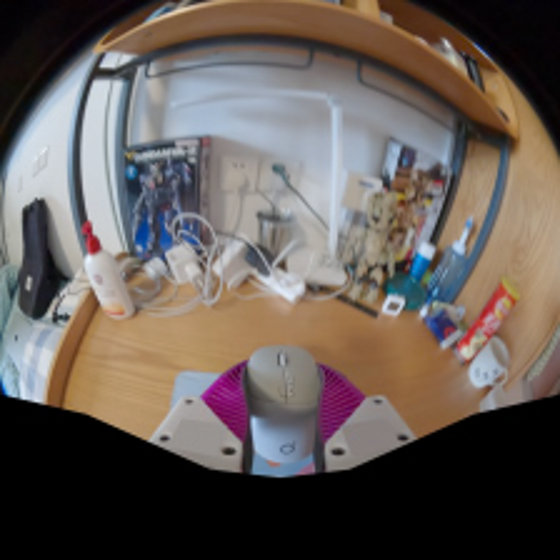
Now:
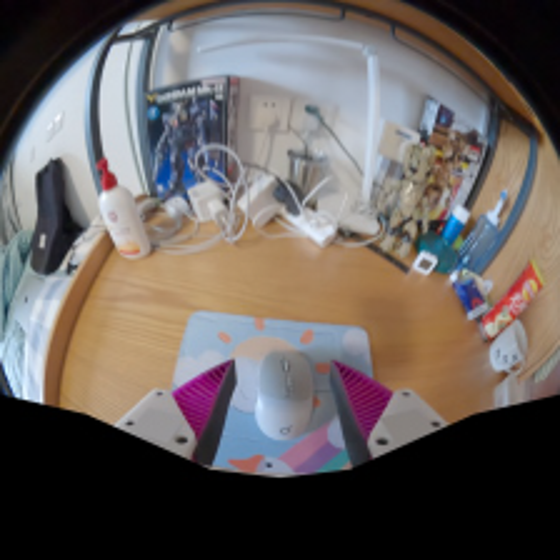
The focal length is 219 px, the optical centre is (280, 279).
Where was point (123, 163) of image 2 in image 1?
[105, 223]
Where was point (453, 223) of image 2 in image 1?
[420, 260]
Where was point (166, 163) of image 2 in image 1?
[144, 225]
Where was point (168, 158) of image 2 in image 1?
[146, 220]
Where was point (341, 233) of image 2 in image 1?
[310, 288]
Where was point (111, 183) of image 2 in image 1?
[95, 248]
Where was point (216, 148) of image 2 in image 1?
[190, 216]
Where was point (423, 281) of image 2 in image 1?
[393, 321]
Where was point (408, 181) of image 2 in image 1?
[372, 230]
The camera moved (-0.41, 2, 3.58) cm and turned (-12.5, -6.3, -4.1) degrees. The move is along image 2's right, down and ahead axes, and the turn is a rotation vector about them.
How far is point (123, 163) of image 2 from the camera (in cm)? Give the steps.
Same point in image 1: (105, 223)
Lens distortion: too large to triangulate
Estimated depth ≈ 46.8 cm
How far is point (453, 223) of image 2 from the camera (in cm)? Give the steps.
Same point in image 1: (420, 260)
Lens distortion: too large to triangulate
Estimated depth ≈ 45.6 cm
